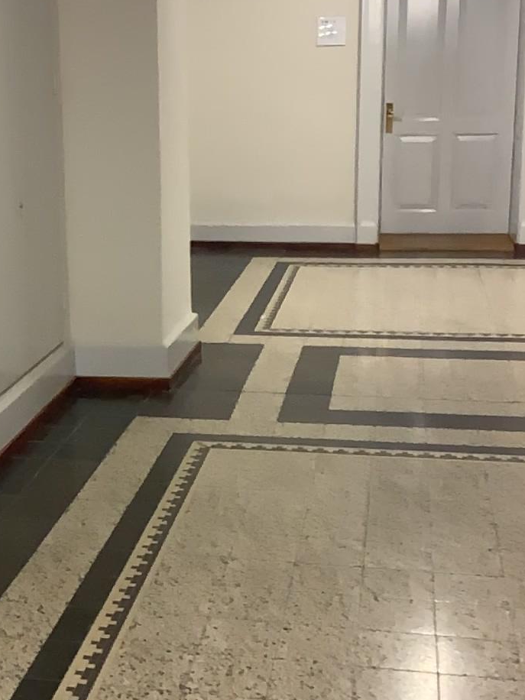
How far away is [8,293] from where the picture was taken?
4707 mm

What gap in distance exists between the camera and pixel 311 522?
13.1ft

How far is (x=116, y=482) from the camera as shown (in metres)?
4.30

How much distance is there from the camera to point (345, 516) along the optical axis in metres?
4.03

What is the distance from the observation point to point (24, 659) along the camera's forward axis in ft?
9.96

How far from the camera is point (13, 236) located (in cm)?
475

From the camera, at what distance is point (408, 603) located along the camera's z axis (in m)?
3.41

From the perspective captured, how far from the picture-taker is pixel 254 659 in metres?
3.08
